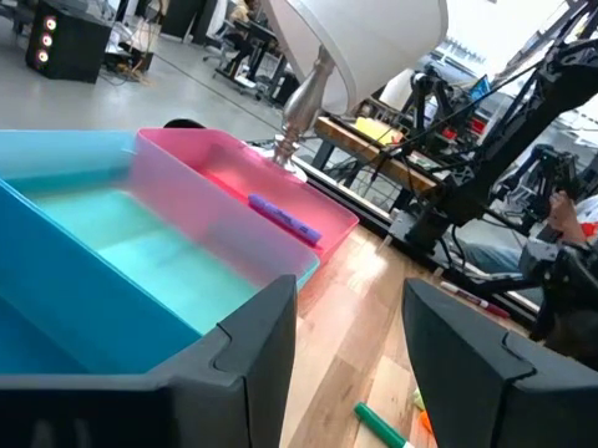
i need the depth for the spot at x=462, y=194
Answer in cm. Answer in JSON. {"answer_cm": 67.3}
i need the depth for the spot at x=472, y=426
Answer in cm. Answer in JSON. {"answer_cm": 6.8}
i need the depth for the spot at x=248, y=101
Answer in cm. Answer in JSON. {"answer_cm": 520.7}
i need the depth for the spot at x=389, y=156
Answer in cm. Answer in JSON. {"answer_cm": 181.2}
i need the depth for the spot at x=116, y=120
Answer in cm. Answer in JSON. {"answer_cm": 296.7}
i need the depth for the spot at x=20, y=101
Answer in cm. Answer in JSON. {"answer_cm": 255.3}
